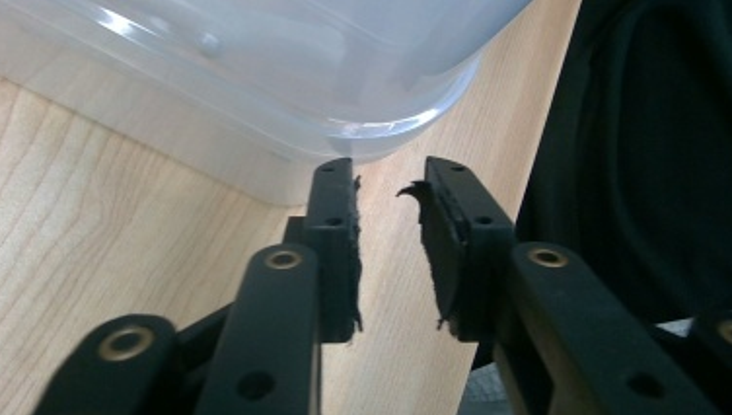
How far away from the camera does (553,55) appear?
26.5 centimetres

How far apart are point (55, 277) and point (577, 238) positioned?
0.286 metres

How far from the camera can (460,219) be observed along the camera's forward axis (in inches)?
3.32

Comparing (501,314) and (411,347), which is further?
(411,347)

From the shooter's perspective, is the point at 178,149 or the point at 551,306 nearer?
the point at 551,306

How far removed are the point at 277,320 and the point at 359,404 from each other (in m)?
0.155

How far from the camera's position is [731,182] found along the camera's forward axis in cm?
22.8

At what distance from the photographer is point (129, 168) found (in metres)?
0.183

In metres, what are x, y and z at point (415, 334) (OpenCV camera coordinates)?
(0.024, 0.062, 0.209)

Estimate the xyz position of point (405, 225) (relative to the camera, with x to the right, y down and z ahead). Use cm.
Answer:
(2.0, 0.9, 21.7)

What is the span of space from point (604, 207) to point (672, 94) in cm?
8.2

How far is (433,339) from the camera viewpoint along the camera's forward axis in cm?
21.1

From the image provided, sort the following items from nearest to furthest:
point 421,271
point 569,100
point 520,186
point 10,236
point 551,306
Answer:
point 551,306 → point 10,236 → point 421,271 → point 520,186 → point 569,100

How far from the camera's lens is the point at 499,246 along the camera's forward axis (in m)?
0.079

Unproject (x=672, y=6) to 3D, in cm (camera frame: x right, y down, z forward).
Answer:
(21.2, -13.9, 29.1)

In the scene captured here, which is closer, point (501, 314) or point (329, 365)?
point (501, 314)

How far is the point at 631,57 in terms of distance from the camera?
0.286m

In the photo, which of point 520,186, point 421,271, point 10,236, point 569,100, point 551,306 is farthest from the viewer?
point 569,100

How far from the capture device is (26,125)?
17.4cm

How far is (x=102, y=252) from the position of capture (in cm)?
17.4

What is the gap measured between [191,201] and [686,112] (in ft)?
0.922

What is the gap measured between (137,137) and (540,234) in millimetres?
244

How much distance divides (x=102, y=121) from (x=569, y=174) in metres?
0.270
